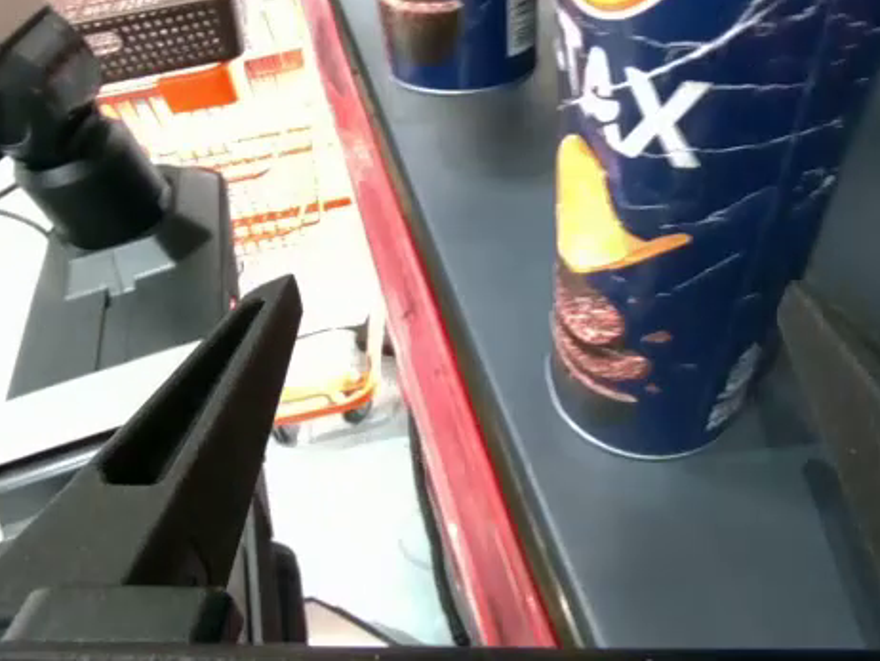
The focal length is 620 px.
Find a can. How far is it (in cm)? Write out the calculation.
Location: (458, 20)
Endpoints: (383, 34), (536, 34)
Size in pixels = 536 − 383 = 153 px
True size ≈ 6.9 cm
Distance = focal length × true size / size in pixels = 620 × 6.9 / 153 = 28.0 cm
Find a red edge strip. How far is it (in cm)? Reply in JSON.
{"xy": [479, 528], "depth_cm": 20.1}
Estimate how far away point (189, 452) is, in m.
0.08
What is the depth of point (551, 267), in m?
0.26
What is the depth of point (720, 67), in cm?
10.1
